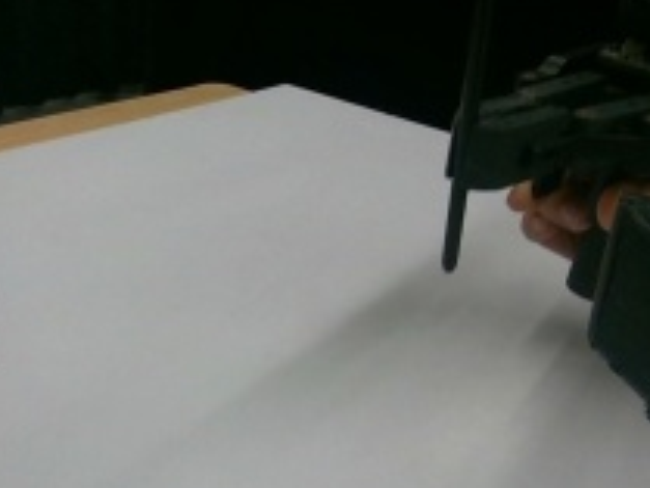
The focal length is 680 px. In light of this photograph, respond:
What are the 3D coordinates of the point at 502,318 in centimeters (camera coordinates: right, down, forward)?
(9.2, 3.9, 36.8)

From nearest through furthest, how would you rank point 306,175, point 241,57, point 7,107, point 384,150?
point 306,175 → point 384,150 → point 241,57 → point 7,107

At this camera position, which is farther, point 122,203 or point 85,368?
point 122,203

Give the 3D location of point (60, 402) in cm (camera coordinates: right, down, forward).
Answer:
(-10.5, 6.3, 25.8)

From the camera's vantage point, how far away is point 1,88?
2257 millimetres

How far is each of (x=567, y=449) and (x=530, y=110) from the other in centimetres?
13.6

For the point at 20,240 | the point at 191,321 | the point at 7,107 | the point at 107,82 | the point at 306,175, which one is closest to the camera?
the point at 191,321

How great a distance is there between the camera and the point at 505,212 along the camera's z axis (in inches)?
19.84

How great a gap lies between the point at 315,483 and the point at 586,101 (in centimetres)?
18.3

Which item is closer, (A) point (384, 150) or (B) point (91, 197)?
(B) point (91, 197)

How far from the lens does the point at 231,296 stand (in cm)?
34.8

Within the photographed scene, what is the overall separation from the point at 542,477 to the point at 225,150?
1.172 ft

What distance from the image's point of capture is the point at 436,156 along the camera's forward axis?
598 mm

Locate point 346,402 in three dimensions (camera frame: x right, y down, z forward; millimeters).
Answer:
(8, 67, 287)

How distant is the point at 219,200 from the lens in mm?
452

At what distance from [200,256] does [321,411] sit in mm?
138

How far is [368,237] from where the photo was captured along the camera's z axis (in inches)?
17.14

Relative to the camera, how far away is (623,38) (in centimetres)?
29.9

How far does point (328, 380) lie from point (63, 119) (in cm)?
43.3

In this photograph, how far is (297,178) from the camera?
50.5 centimetres

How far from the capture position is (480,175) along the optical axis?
23.6cm

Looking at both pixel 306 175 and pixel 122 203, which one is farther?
pixel 306 175

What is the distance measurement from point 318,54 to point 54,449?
4.226 ft
